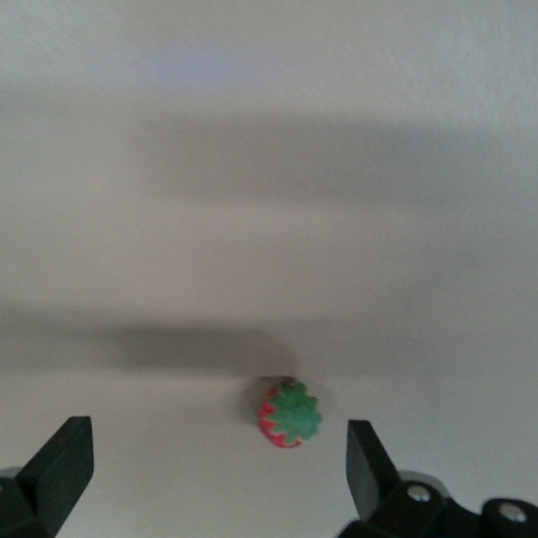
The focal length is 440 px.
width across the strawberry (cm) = 3
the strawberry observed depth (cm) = 21
